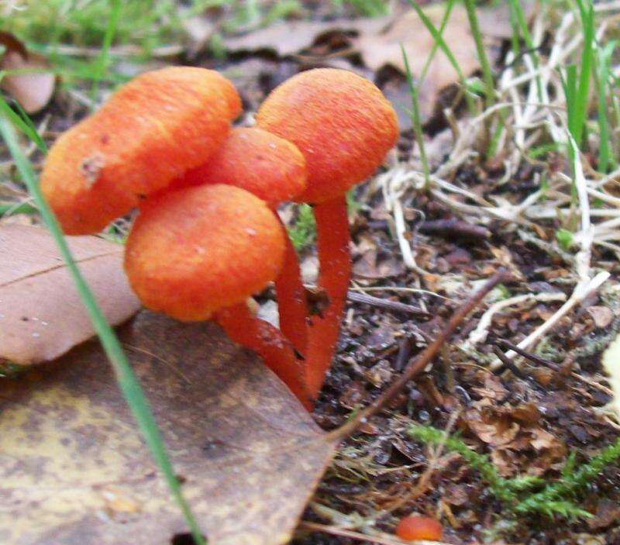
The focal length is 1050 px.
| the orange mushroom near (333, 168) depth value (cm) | 12.3 |
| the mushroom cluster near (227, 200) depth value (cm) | 11.4 |
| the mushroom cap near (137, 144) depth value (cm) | 11.1 |
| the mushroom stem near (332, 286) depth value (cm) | 13.7 |
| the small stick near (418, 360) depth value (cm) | 11.8 |
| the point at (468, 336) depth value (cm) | 14.5 |
